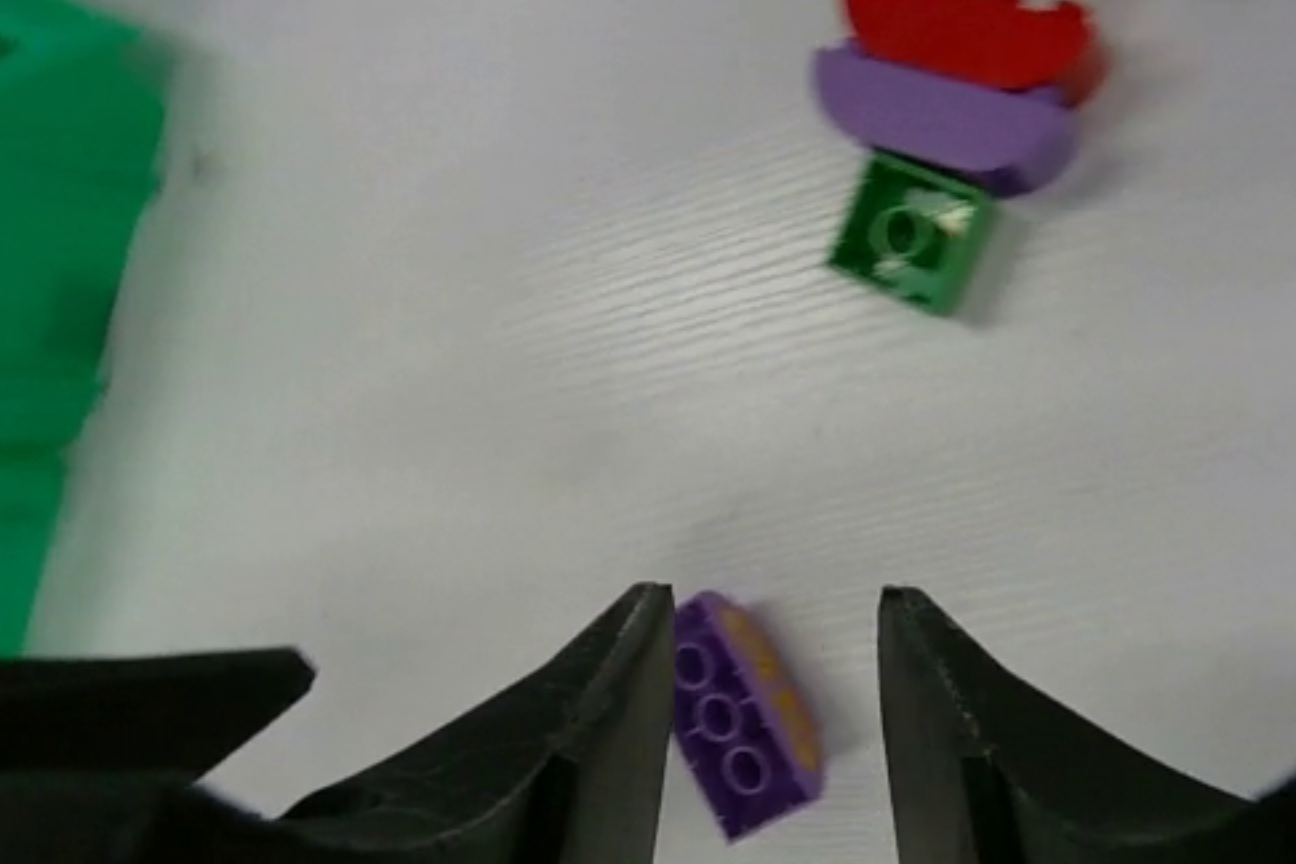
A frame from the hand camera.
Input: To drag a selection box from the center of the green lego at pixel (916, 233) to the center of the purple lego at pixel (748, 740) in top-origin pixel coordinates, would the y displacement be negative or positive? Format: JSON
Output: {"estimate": "positive"}
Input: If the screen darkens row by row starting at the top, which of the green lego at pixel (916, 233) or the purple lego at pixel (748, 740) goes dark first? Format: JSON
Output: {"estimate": "the green lego"}
